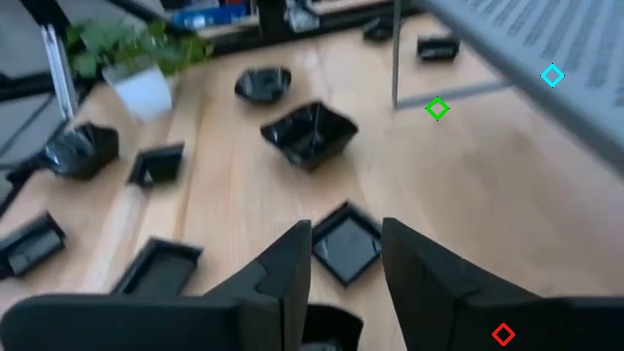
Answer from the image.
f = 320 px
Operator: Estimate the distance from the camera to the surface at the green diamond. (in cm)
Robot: 39.6cm
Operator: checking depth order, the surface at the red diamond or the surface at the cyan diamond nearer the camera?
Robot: the surface at the red diamond
